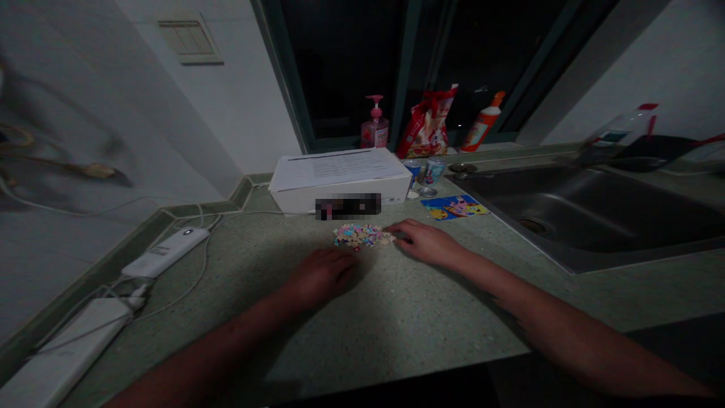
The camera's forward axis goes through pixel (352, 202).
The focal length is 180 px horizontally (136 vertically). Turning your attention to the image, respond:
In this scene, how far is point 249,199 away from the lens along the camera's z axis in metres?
0.57

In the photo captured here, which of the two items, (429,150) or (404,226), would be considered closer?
(404,226)

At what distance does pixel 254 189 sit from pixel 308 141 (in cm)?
30.2

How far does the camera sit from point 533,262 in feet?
1.14

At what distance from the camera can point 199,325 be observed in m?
0.28

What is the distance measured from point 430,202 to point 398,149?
1.118 ft

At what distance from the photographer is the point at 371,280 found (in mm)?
329

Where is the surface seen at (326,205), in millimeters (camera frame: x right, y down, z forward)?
(-67, 9, 447)

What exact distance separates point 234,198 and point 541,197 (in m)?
1.12

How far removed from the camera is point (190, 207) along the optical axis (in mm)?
543

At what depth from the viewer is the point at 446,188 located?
565 mm

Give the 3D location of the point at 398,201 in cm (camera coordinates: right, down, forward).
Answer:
(13.0, -0.6, 49.7)

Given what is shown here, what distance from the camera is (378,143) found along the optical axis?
597mm

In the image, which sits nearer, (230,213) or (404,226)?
(404,226)

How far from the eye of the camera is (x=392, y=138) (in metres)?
0.69

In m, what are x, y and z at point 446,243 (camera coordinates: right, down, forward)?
(0.159, 0.090, 0.298)

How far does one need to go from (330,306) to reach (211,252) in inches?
12.70

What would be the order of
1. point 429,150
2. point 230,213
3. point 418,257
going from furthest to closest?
1. point 429,150
2. point 230,213
3. point 418,257

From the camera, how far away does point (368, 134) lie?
1.883ft

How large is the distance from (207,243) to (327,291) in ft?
1.16

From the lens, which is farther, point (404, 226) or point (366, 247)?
point (366, 247)

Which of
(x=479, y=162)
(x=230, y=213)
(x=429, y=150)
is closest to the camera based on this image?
(x=230, y=213)

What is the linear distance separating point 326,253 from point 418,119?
1.972ft
